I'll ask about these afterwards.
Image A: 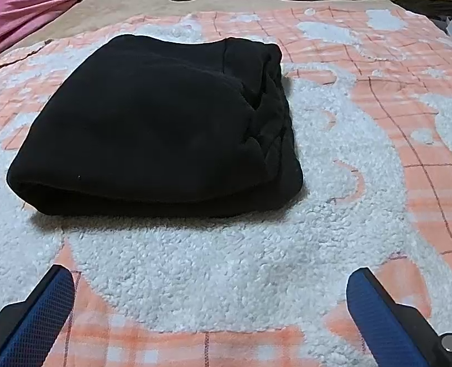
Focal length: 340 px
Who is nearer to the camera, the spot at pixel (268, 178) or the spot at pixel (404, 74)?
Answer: Comparing the spot at pixel (268, 178) and the spot at pixel (404, 74), the smaller distance from the camera belongs to the spot at pixel (268, 178).
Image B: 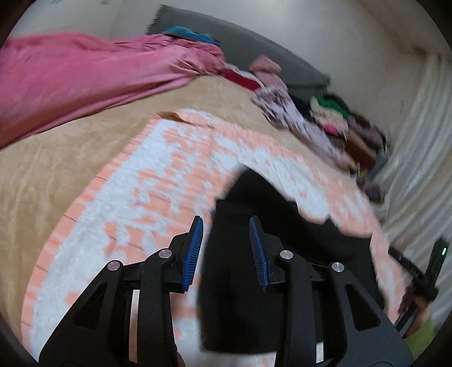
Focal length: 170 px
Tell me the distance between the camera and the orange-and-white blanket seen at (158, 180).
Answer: From the lens, the orange-and-white blanket seen at (158, 180) is about 24.7 cm away.
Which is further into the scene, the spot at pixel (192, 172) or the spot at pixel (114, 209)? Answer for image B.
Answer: Out of the spot at pixel (192, 172) and the spot at pixel (114, 209), the one further from the camera is the spot at pixel (192, 172).
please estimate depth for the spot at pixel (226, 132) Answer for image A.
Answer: The range from the camera to the spot at pixel (226, 132) is 20.1 cm.
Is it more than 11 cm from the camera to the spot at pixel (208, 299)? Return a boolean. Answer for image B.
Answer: True
